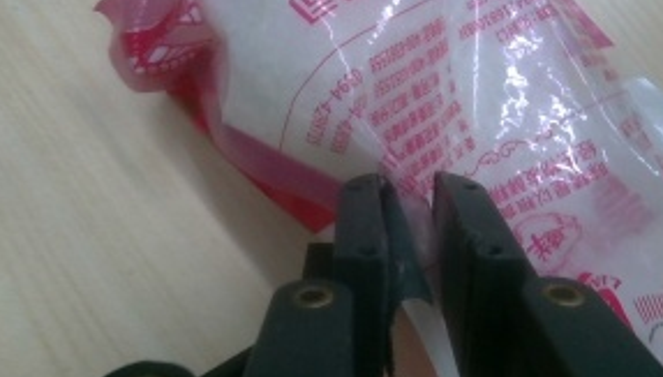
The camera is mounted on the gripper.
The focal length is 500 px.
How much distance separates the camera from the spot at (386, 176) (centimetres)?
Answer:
9.3 cm
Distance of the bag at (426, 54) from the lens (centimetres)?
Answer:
9.4 cm
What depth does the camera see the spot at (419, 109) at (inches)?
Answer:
3.7 in
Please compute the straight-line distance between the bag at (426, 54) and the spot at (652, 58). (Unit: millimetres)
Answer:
175 mm
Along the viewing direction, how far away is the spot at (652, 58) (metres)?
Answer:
0.213 m
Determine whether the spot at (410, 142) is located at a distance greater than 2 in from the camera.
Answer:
yep
